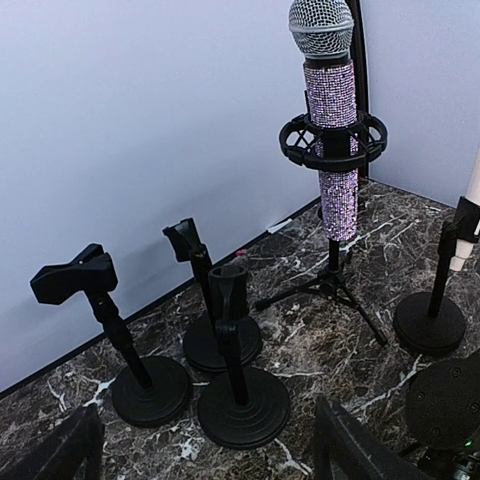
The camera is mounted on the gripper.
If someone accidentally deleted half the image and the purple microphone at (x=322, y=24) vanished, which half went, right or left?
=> right
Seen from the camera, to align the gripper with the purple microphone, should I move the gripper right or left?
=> right
